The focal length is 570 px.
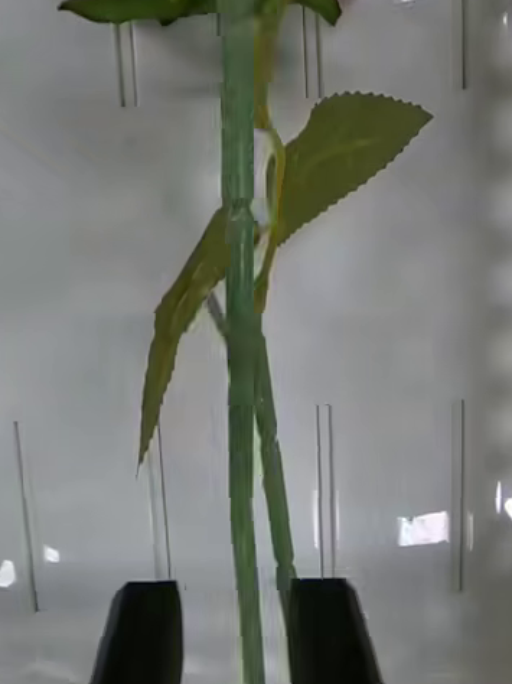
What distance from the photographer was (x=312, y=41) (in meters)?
0.201

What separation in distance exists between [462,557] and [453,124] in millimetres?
173

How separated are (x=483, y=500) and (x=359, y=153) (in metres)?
0.147

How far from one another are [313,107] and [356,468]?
0.141 m

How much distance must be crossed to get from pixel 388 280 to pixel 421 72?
7.7cm

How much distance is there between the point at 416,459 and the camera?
234mm

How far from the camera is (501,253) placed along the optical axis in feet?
0.720

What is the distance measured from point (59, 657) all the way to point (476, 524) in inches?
7.30

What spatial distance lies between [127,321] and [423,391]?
11.9 cm

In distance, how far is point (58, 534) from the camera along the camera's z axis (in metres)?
0.233

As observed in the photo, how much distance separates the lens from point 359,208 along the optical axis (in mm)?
213

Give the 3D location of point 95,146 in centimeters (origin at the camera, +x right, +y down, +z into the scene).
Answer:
(-5.9, -7.2, 20.3)

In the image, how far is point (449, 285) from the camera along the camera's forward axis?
0.221 metres

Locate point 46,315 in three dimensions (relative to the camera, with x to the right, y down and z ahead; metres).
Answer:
(-0.081, -0.010, 0.215)

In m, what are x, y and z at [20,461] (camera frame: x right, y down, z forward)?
(-0.095, 0.048, 0.226)

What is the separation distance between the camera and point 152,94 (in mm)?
200

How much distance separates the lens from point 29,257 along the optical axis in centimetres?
21.0

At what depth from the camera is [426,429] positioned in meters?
0.232
